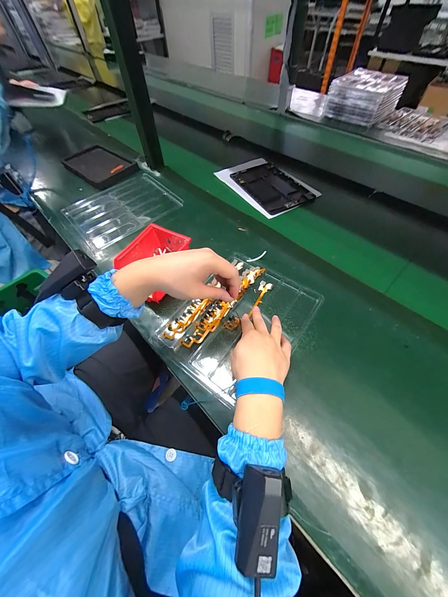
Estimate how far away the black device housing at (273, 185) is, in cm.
67.5
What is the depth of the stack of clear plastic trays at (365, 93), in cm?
98.5
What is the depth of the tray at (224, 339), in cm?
43.2
